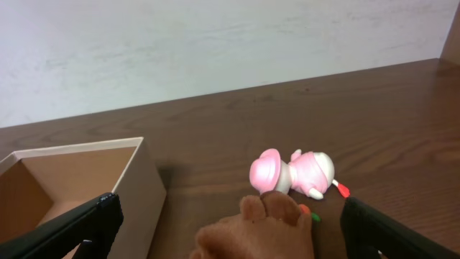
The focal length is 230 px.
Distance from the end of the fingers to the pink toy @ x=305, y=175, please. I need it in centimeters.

21.8 centimeters

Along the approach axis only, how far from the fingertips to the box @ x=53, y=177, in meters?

0.197 meters

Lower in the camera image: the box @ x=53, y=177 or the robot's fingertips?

the robot's fingertips

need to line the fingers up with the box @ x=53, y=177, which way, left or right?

left

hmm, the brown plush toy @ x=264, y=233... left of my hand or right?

right

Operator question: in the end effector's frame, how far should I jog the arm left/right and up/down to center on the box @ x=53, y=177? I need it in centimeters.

25.0 centimeters left, 12.9 centimeters down

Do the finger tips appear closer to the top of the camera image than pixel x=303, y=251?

yes

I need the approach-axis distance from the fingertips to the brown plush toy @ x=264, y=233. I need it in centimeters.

6.0 centimeters

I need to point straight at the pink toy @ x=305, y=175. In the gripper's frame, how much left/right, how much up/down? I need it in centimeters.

9.6 centimeters right, 10.2 centimeters down

